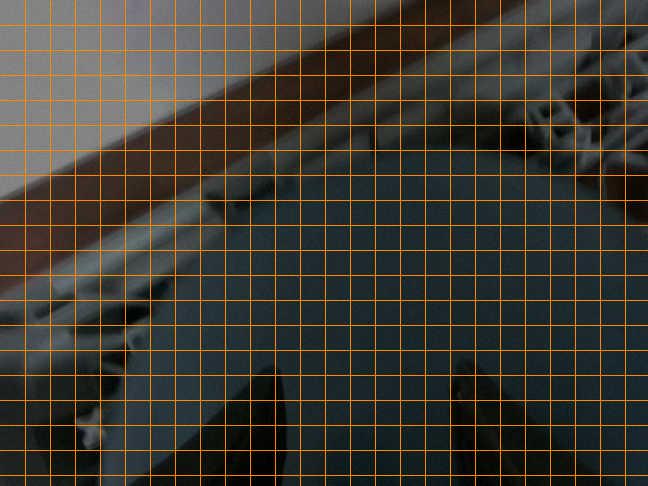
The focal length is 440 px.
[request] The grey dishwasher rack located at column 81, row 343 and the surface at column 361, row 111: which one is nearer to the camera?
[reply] The surface at column 361, row 111
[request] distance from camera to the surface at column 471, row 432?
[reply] 75 mm
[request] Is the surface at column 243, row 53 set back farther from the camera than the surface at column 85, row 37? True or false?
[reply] True
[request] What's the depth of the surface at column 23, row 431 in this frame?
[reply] 201 mm
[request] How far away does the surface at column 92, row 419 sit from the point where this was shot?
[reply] 235 mm
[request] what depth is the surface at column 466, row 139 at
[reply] 233 mm
